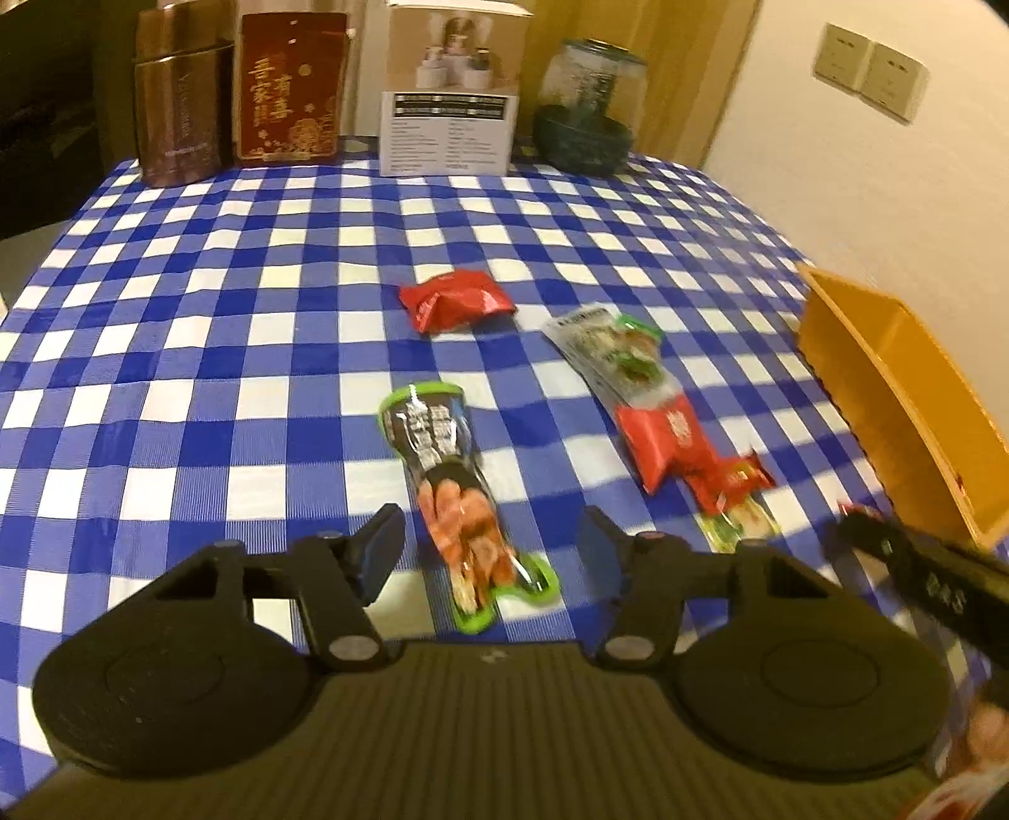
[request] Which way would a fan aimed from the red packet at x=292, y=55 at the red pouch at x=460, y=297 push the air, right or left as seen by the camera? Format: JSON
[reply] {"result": "right"}
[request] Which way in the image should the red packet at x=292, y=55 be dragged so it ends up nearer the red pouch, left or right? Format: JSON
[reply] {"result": "right"}
